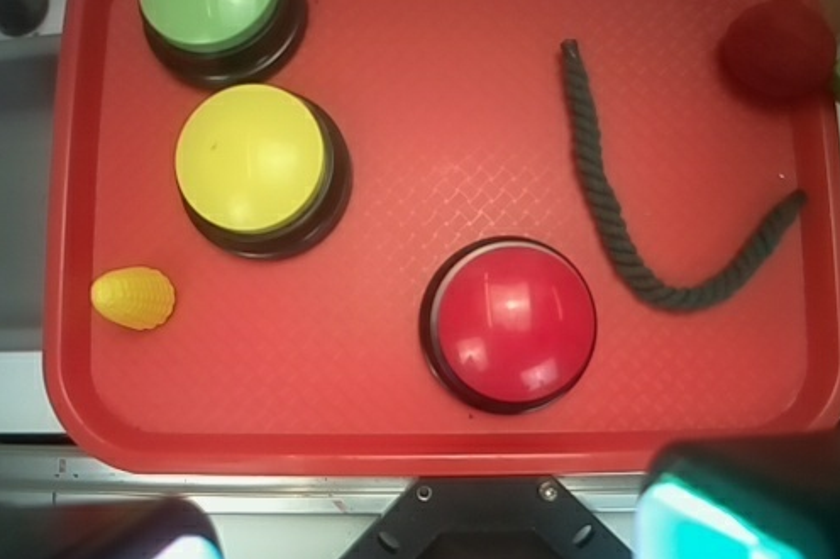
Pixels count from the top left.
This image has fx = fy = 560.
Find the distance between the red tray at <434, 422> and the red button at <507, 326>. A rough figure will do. 7 cm
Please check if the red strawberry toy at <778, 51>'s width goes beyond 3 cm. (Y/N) Y
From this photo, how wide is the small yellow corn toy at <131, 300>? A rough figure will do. 4 cm
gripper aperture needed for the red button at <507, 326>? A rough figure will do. 8 cm
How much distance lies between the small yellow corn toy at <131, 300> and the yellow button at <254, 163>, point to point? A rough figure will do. 8 cm
